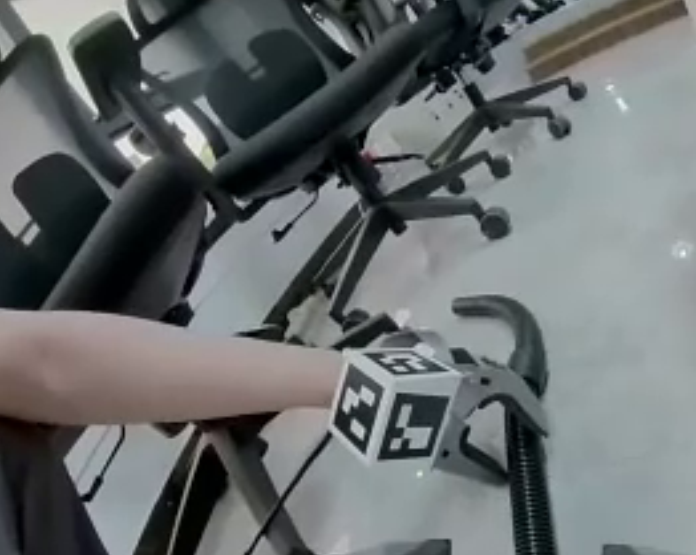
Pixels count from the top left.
90 inches: is point 232,274 farther than that from the camera?
no

distance from camera to point 282,176? Give it in inches.
~32.4 inches

Tell me whether point 450,99 is closer to the camera than point 431,277.
no

distance point 450,99 and point 232,274
Give it in inches.
~54.1 inches

Checking: how far is point 429,107 from my camera right now? Give it in inches.
~79.4 inches

From point 431,277, how far is point 649,497? Give it in inches.
~28.4 inches

Which is closer to where the photo was taken from, point 649,497 or point 251,396?
point 649,497

